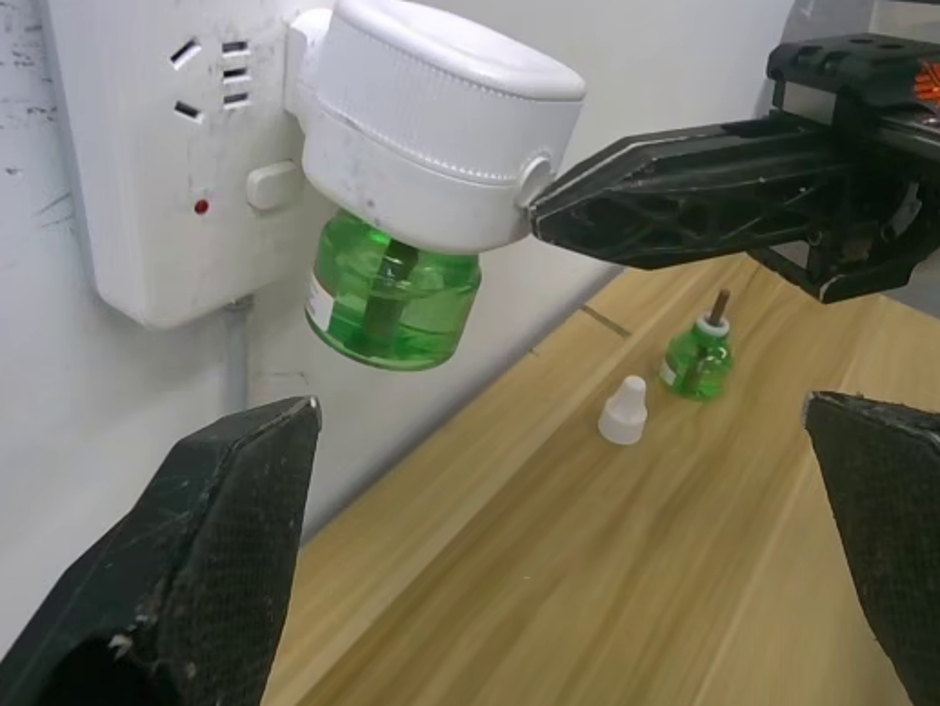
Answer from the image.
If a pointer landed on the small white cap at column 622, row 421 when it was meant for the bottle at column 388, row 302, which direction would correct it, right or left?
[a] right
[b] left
[b] left
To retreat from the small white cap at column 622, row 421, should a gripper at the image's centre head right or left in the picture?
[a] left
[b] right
[a] left
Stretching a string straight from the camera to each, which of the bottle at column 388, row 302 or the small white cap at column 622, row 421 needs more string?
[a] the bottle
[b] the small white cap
[b] the small white cap
